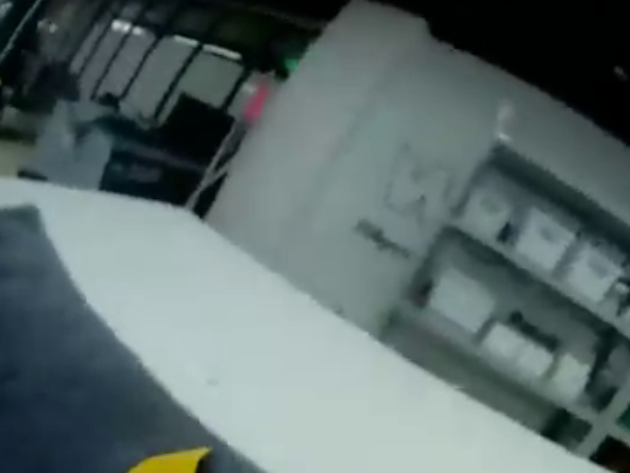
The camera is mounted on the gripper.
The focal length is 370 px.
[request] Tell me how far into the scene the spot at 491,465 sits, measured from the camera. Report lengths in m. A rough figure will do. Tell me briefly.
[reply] 0.5 meters or so.
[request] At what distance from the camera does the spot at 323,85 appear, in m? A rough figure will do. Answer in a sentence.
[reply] I'd say 2.8 meters.
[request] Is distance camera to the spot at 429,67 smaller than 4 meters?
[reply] yes
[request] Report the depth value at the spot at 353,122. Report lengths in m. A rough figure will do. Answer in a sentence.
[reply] Its depth is about 2.7 meters.
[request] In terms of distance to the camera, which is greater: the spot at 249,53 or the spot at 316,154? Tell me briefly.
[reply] The spot at 249,53, I'd say.
